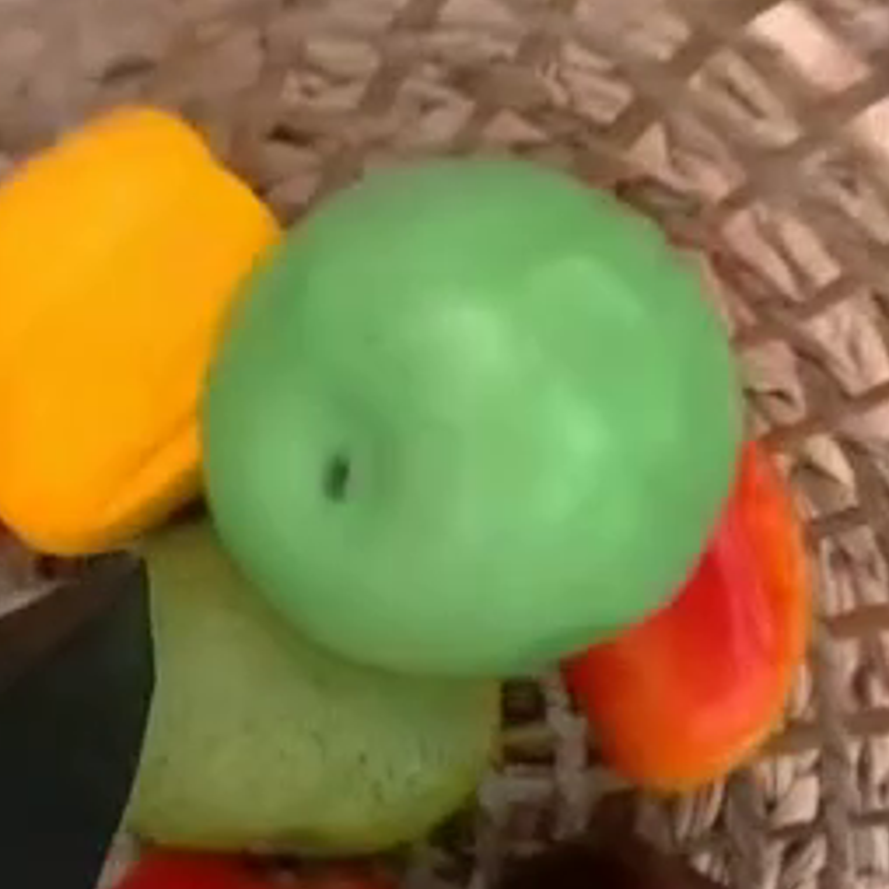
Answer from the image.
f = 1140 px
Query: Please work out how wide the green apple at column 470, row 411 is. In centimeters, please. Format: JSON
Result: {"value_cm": 8.2}
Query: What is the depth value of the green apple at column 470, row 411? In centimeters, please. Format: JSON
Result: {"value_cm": 15.8}
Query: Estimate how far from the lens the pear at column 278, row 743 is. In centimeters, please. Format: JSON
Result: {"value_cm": 20.1}
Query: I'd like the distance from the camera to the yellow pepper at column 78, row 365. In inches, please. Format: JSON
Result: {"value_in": 7.7}
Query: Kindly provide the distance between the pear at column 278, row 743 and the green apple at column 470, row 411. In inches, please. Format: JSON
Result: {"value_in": 3.2}
